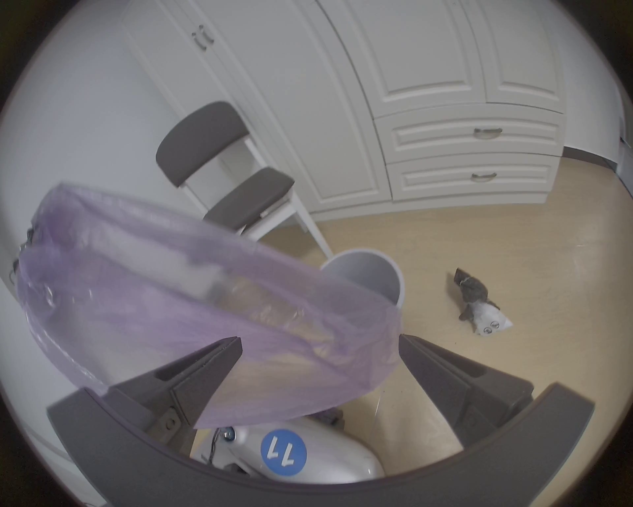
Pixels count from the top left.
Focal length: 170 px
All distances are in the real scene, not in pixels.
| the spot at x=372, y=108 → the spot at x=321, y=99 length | 6.9in |
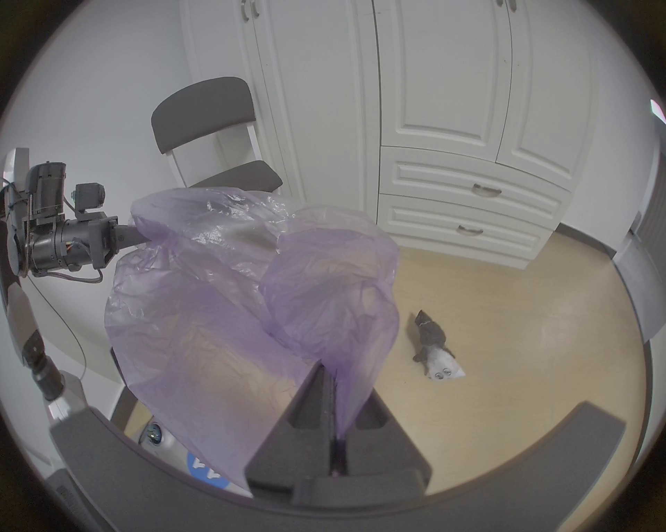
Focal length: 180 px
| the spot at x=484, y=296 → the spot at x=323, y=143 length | 34.1in |
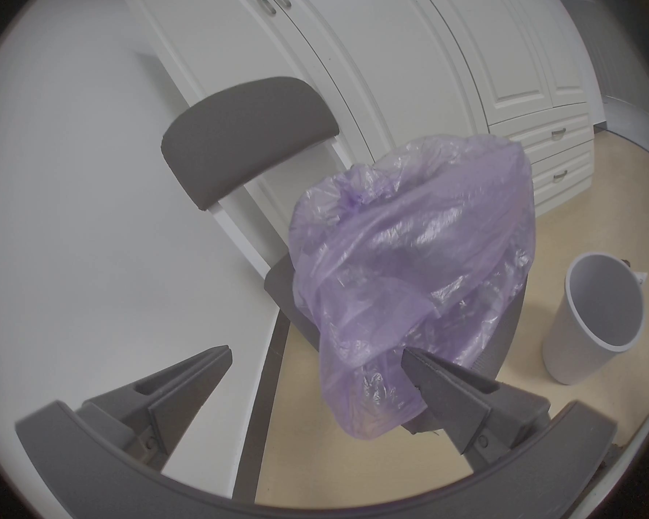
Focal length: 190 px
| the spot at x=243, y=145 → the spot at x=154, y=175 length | 17.5in |
